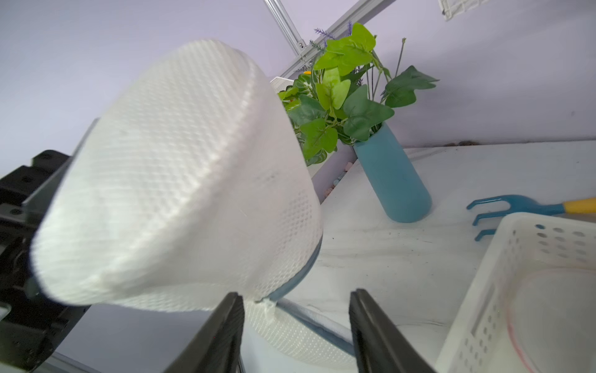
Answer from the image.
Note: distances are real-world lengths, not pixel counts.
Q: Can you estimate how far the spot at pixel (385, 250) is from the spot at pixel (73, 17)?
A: I get 840 millimetres.
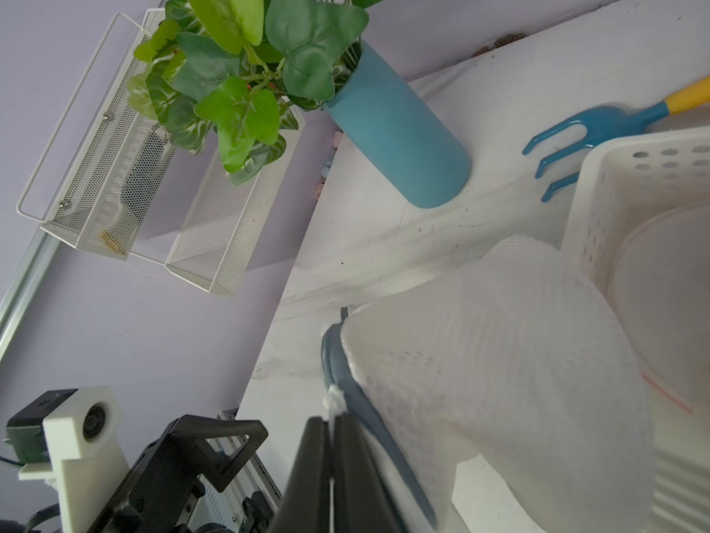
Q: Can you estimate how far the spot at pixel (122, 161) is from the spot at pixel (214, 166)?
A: I get 198 millimetres.
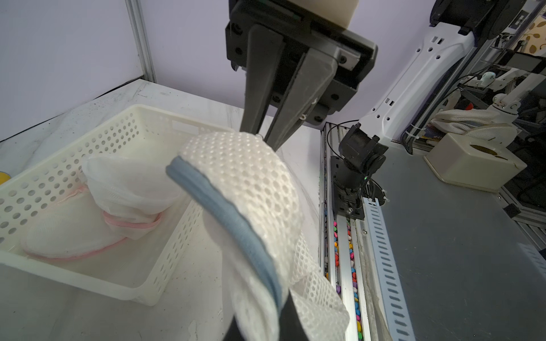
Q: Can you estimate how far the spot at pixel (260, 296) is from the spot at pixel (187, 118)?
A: I get 468 millimetres.
